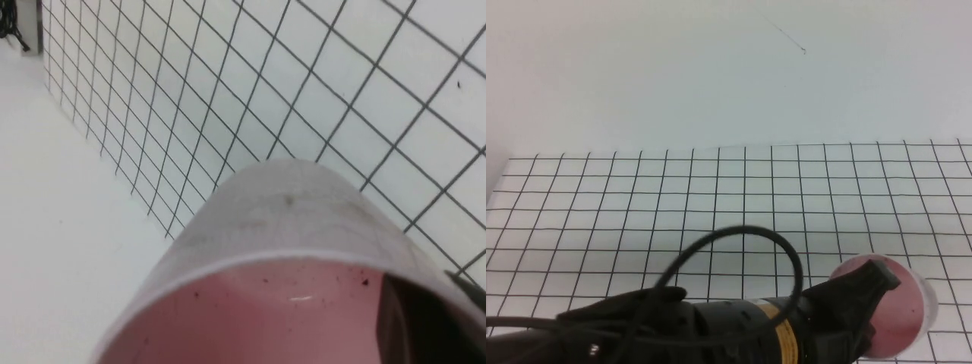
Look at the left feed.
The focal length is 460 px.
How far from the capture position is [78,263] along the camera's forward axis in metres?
0.555

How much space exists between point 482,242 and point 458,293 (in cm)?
30.1

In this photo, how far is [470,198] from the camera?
0.358 meters

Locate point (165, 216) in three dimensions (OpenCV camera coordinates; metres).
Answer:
(-0.103, 0.033, 0.636)

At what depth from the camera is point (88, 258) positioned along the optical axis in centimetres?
56.1

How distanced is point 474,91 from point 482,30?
0.041 metres

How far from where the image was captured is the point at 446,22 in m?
0.327

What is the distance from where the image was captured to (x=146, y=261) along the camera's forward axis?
0.586m

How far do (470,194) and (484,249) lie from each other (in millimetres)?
46

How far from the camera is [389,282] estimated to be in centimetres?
10.8

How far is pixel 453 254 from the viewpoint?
1.255ft

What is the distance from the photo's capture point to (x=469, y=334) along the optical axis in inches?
3.36

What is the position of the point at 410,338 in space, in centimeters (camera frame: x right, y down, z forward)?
(3.0, 2.6, 8.2)

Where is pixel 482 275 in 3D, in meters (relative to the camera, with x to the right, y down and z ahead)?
(0.194, 0.067, 0.374)

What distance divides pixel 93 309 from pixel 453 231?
0.385m

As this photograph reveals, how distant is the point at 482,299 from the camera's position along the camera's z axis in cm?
9.4

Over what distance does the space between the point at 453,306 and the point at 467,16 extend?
0.942 feet
